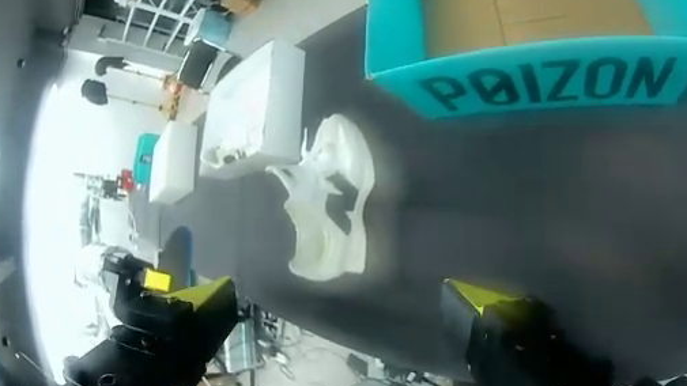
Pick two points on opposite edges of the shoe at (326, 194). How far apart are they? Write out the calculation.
True size ≈ 23.3 cm
Edge pixels: (314, 140), (344, 272)
Size in the image = √((344 - 314)² + (272 - 140)²) = 135 px
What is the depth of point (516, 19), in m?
0.33
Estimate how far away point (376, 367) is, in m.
1.13
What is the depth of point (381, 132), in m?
0.49
